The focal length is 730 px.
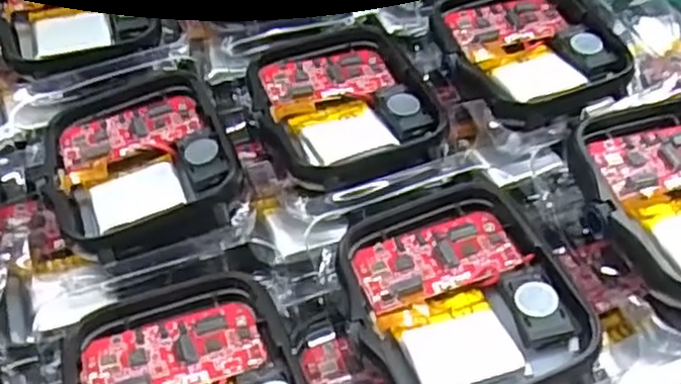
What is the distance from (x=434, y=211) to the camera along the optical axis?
0.14 meters

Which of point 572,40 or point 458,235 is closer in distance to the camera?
point 458,235

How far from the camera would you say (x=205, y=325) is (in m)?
0.13

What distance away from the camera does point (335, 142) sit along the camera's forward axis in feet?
0.52

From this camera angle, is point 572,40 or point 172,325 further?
point 572,40

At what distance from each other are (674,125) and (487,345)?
66 mm

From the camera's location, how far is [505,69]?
0.17m

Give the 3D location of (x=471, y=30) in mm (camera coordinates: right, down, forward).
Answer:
(32, -39, 177)

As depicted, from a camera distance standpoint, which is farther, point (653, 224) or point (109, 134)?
point (109, 134)

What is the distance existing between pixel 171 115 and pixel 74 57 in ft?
0.11

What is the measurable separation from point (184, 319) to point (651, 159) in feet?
0.31

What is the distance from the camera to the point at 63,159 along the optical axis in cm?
15.5

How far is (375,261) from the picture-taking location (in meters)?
0.14

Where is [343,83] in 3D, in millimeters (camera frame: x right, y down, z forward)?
(1, -25, 169)

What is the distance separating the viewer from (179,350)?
0.415 ft

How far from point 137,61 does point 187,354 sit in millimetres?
80

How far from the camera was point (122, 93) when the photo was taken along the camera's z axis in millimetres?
168

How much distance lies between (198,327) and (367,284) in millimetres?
31

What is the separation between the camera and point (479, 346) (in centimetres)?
12.6

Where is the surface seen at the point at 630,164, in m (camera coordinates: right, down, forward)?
(0.057, -0.005, 0.143)
